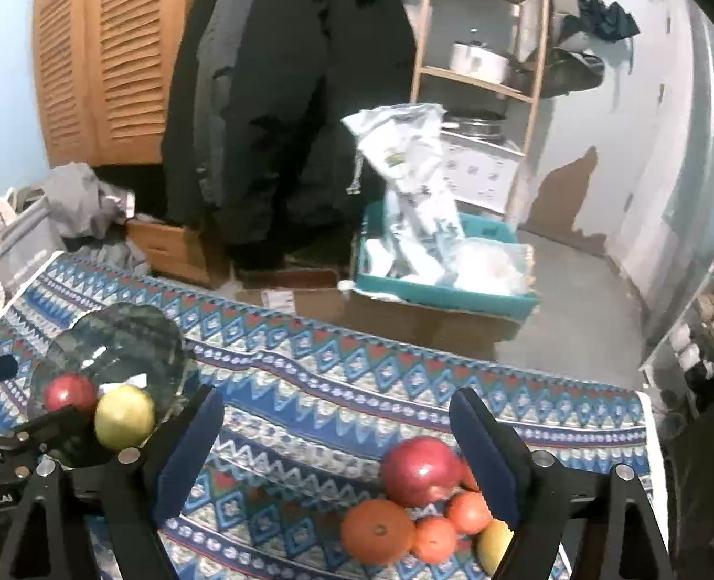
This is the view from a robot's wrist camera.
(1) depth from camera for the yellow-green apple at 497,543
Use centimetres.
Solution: 20.5 centimetres
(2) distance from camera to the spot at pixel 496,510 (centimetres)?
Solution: 6.6 centimetres
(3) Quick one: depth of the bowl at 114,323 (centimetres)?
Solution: 35.8 centimetres
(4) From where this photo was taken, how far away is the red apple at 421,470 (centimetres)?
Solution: 24.3 centimetres
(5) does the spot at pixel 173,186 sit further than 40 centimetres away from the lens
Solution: yes
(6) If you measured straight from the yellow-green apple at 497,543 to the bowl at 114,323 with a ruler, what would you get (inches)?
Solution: 20.8 inches
